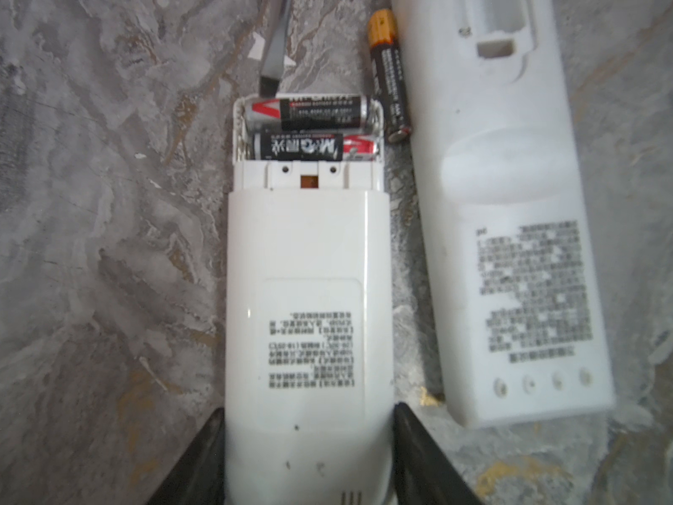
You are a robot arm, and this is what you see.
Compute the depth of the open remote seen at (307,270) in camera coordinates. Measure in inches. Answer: I'd say 3.4 inches.
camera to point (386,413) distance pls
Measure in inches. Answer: 3.4 inches or so.
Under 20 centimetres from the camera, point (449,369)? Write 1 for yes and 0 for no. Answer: 1
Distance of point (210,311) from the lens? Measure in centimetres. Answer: The camera is 9.9 centimetres from point (210,311).
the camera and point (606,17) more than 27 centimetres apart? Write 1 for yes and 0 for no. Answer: 0
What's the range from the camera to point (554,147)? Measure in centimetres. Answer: Roughly 9.6 centimetres.
